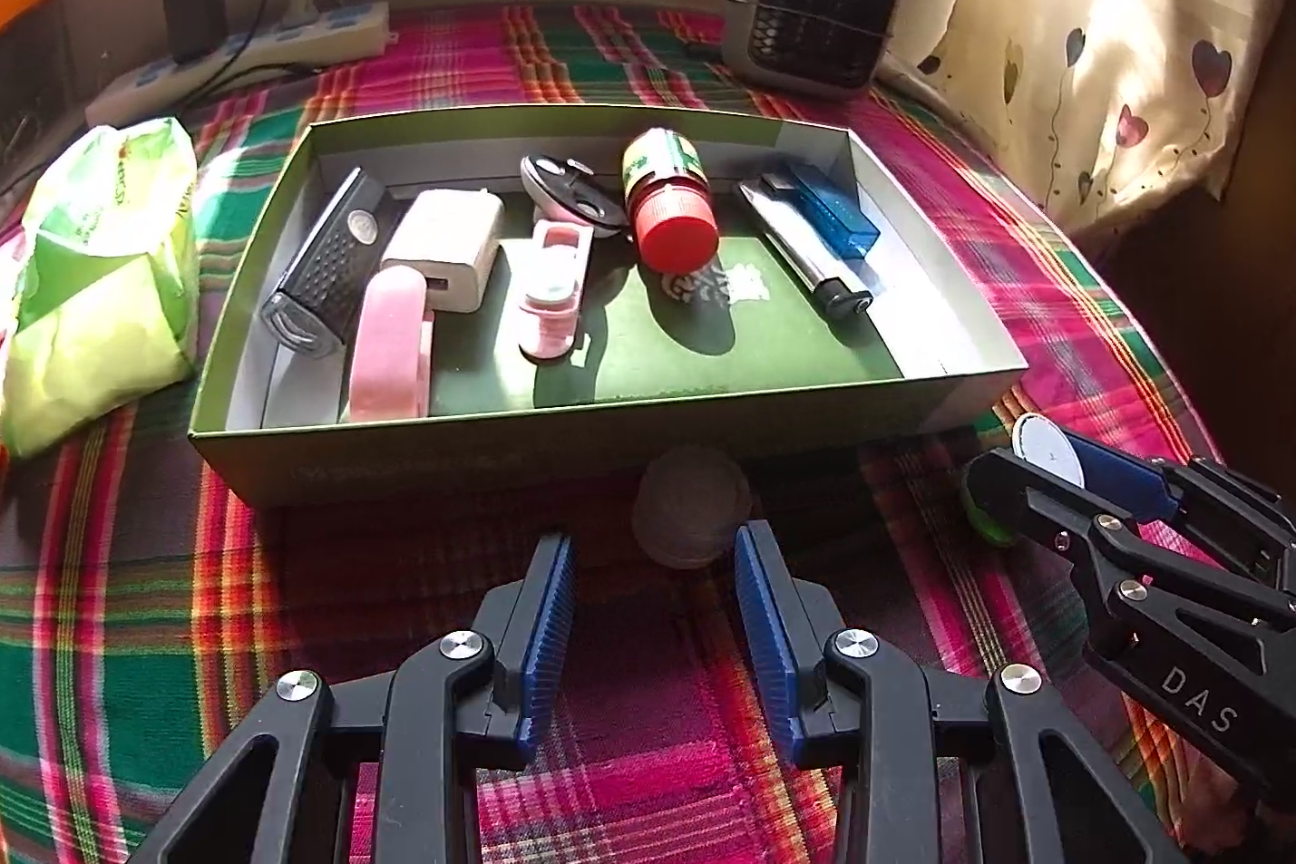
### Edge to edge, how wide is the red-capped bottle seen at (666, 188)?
Around 3.0 cm.

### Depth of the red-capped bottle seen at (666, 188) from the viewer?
Around 18.3 cm.

